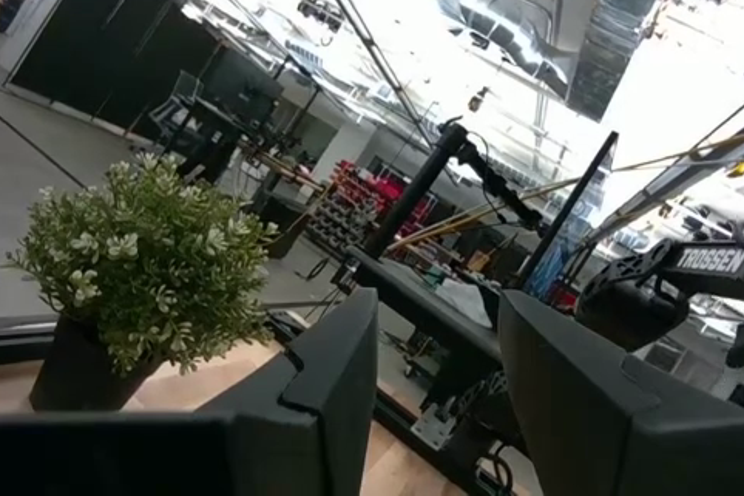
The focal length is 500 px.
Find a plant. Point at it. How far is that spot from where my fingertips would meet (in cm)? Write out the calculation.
Where the fingertips would meet: pixel (441, 310), depth ≈ 11.0 cm
Plant: pixel (141, 254), depth ≈ 34.8 cm
Ahead = object depth - fingertip depth = 34.8 - 11.0 = 23.8 cm
Right of the fingertips ≈ -18.8 cm
Down from the fingertips ≈ 0.3 cm
Straight-line distance = sqrt(ahead^2 + right^2 + down^2) = sqrt(23.8^2 + (-18.8)^2 + 0.3^2) = 30.3 cm
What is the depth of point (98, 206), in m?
0.359
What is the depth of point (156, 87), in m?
4.236
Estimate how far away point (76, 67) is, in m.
3.929
